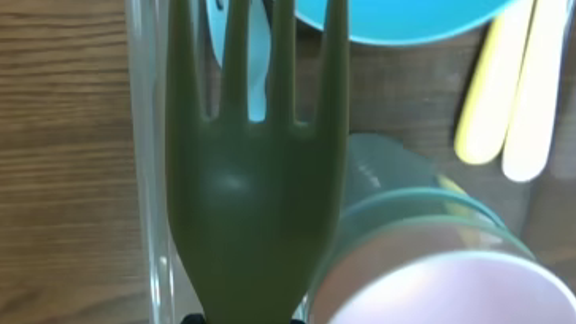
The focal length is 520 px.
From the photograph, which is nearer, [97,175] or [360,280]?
[360,280]

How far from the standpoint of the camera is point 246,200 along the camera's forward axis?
9.1cm

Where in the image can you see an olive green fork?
(254,156)

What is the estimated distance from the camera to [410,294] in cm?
13.9

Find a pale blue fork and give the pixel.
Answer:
[254,57]

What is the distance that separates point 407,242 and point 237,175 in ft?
0.218

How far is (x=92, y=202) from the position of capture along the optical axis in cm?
25.4

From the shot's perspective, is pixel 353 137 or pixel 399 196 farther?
pixel 353 137

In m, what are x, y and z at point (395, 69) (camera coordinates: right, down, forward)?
(0.049, -0.042, 0.239)

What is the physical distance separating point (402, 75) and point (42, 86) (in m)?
0.166

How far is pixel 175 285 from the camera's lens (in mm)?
275

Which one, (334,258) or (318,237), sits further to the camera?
(334,258)

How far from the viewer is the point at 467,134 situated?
0.245 m

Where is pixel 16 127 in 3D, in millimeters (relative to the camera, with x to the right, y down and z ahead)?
(-130, -16, 237)

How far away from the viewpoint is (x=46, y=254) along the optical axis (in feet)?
0.865

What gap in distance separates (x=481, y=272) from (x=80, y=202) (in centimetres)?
19.4

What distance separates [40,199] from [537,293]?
0.725 ft

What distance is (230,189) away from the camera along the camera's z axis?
91 millimetres

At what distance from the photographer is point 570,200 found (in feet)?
0.886
